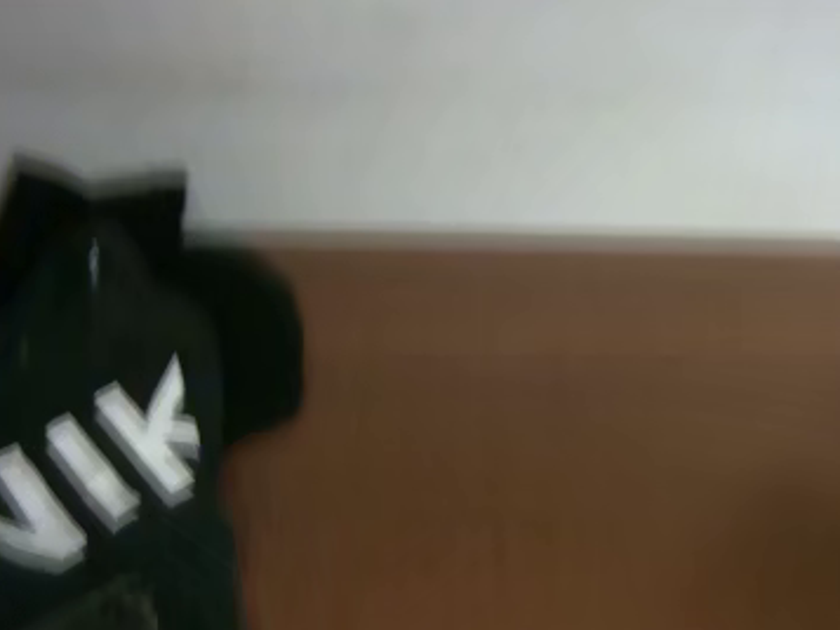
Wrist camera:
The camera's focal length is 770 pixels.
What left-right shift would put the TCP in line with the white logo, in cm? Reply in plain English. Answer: Looks like 24.8 cm left.
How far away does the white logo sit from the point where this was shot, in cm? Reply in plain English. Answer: Maybe 37.5 cm.
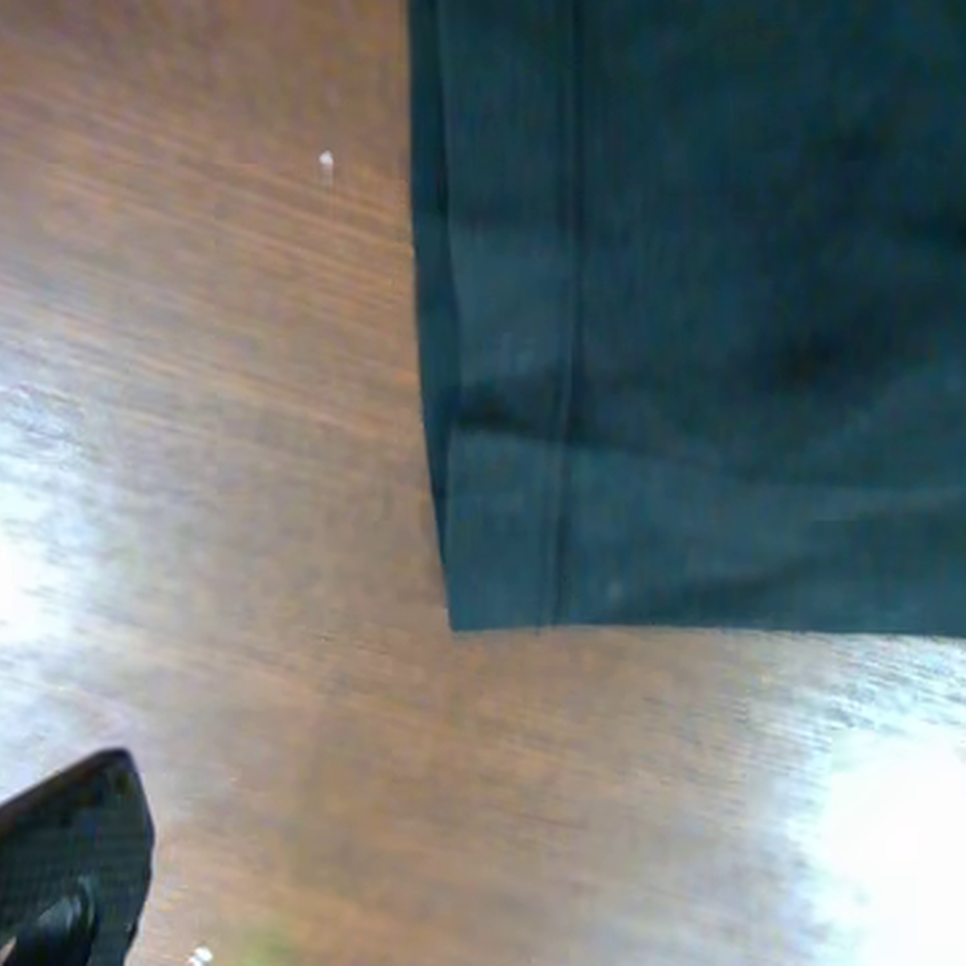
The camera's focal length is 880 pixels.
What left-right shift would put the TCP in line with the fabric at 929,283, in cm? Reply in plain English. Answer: Looks like 6.6 cm right.
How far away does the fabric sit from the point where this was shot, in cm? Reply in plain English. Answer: Maybe 16.0 cm.
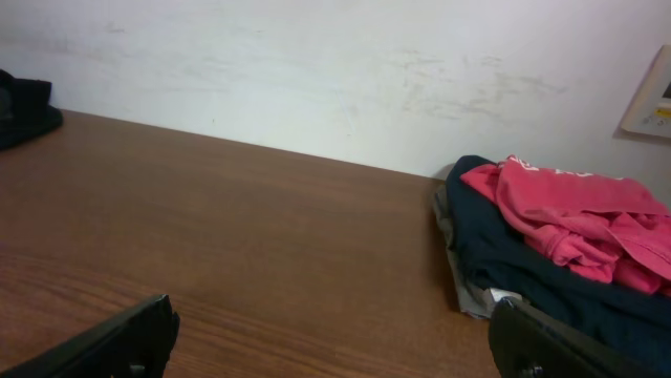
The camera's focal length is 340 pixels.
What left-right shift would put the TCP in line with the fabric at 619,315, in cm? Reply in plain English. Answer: Looks like 24.5 cm right.
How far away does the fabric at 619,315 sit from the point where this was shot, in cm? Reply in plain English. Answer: Maybe 29.0 cm.
